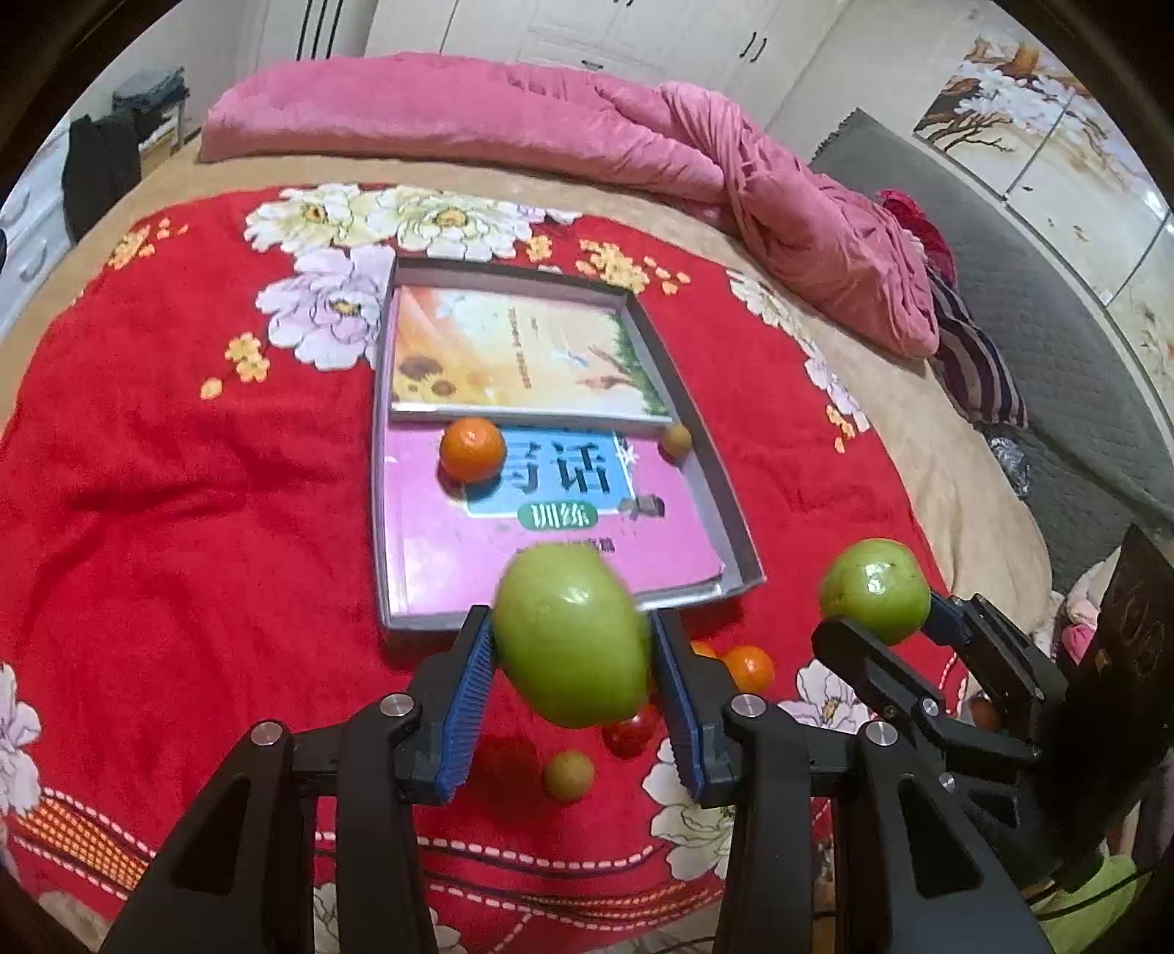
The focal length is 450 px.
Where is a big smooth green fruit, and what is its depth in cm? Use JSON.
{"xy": [569, 627], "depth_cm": 9.7}
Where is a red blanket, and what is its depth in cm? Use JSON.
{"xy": [246, 428], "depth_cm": 22.1}
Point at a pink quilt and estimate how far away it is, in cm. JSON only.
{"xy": [853, 240], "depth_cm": 55.7}
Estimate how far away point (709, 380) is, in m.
0.408
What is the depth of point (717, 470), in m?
0.315
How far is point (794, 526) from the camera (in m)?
0.360
